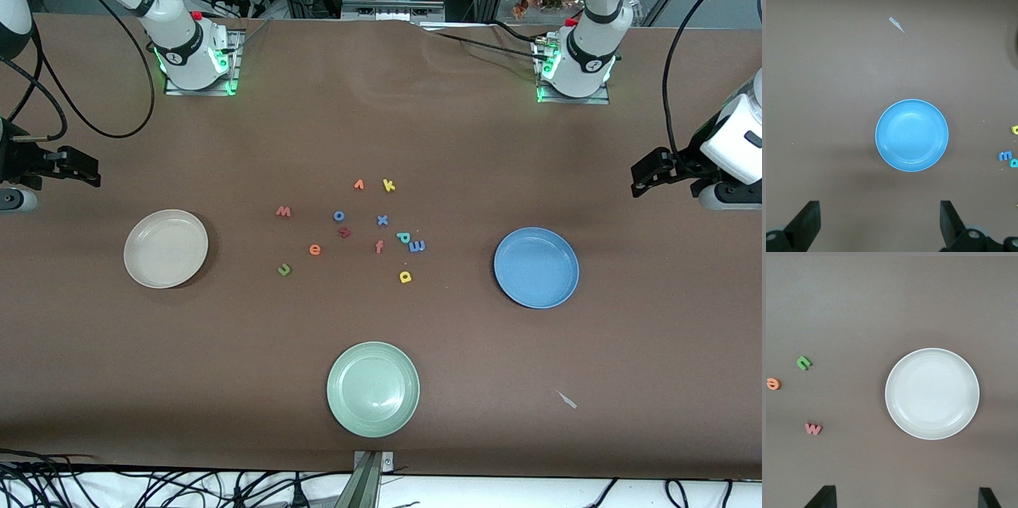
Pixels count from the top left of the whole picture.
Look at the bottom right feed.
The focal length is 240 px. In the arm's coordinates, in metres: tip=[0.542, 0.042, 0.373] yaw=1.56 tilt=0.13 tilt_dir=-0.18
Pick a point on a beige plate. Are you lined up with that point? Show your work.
Beige plate: at (932, 393)
Spot straight below the gripper: (922, 391)
Error right in the image ≈ 0.023 m
Error up in the image ≈ -0.005 m
Image right, in the arm's axes = (cos(yaw), sin(yaw)) = (cos(1.56), sin(1.56)) = (0.011, 1.000)
Image up, in the arm's axes = (-sin(yaw), cos(yaw)) = (-1.000, 0.011)
Move = error right × image right + error up × image up = 0.023 × (0.011, 1.000) + (-0.005) × (-1.000, 0.011) = (0.005, 0.023) m
New position = tip + move = (0.542, 0.042) + (0.005, 0.023) = (0.547, 0.065) m
Distance to move = √(0.005² + 0.023²) = 0.024 m
Lined up (within 0.02 m)? 0.024 ≥ 0.02, so no
